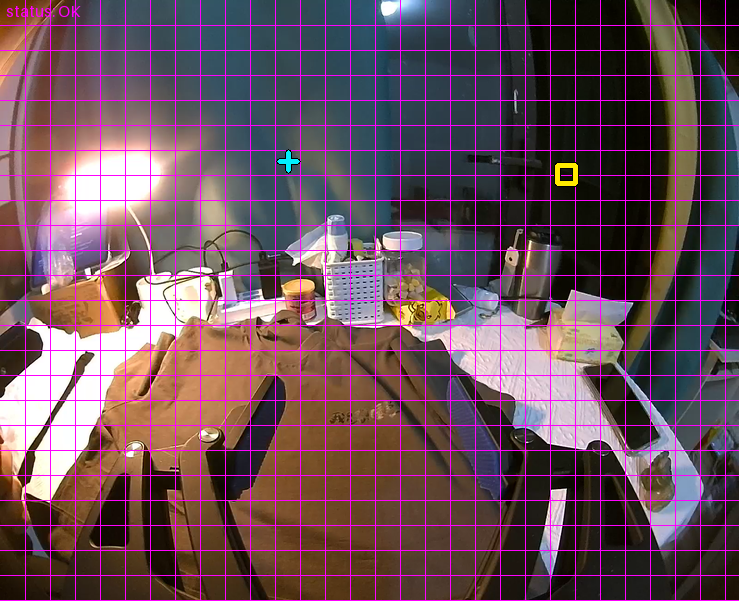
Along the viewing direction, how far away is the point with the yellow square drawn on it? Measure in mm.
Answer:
475 mm
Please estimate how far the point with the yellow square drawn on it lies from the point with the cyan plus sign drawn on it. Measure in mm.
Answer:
583 mm
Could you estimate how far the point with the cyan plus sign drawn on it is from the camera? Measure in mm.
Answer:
422 mm
